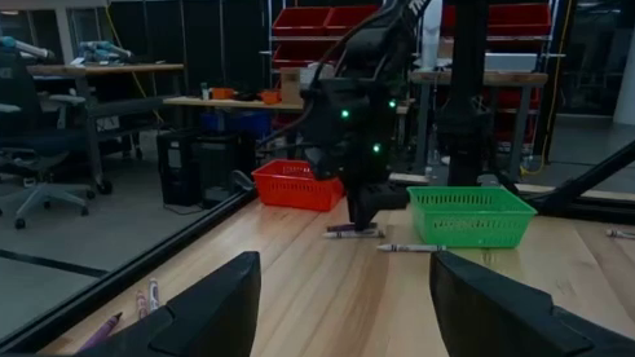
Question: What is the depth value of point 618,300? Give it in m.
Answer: Roughly 0.449m.

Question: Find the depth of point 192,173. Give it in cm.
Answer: About 291.3cm.

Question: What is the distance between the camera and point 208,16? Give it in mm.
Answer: 3781mm, roughly.

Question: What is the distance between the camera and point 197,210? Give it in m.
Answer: It's roughly 2.899m from the lens.

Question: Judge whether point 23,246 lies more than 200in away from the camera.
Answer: No

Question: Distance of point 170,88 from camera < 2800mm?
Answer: No

